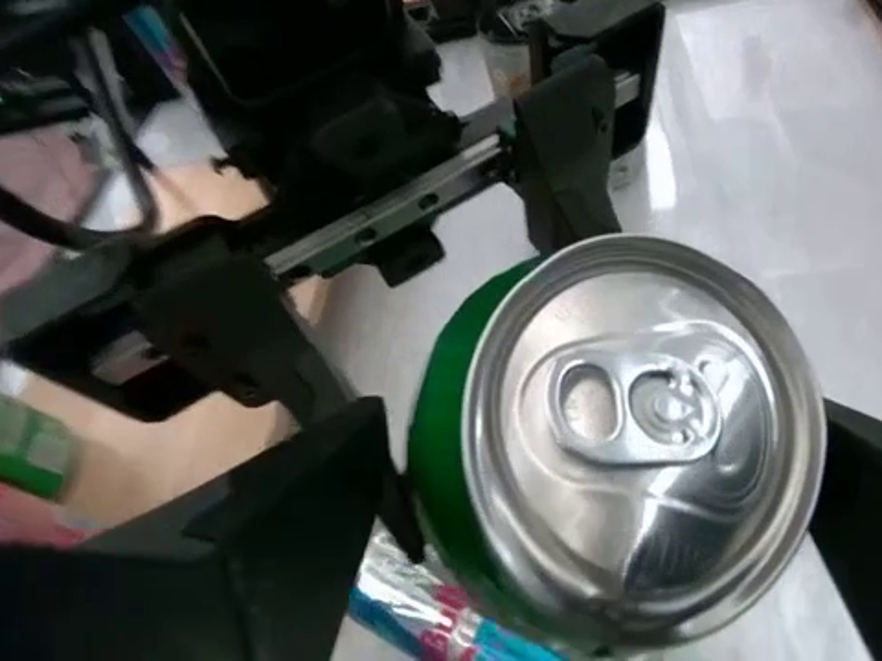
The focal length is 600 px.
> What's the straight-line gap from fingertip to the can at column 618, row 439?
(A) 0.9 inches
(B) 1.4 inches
A
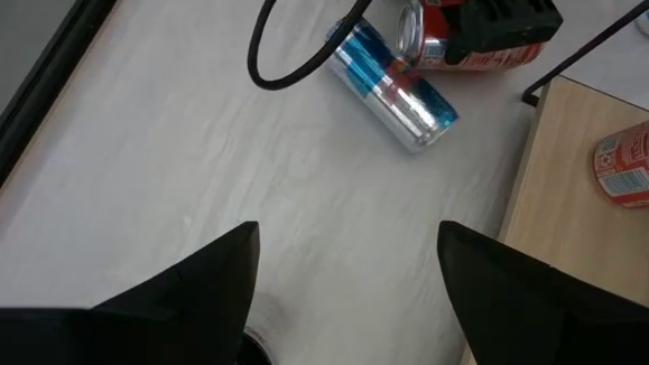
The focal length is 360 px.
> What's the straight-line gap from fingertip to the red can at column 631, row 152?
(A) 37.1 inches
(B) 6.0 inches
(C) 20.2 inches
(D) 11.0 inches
D
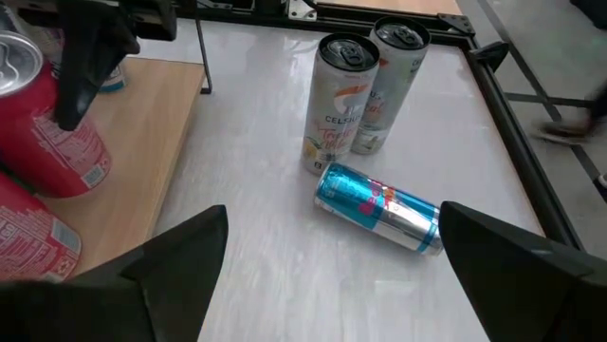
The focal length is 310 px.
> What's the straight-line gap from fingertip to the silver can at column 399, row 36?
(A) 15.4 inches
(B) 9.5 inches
B
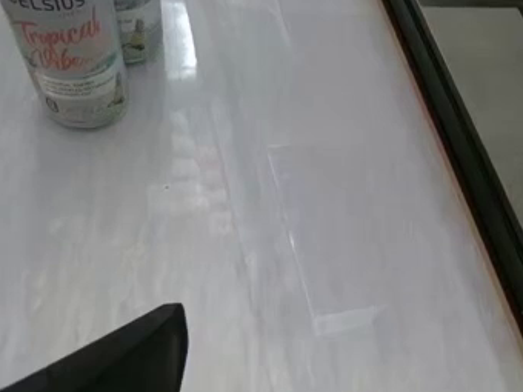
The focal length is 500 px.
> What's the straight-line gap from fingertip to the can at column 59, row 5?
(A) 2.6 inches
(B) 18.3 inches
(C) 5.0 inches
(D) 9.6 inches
D
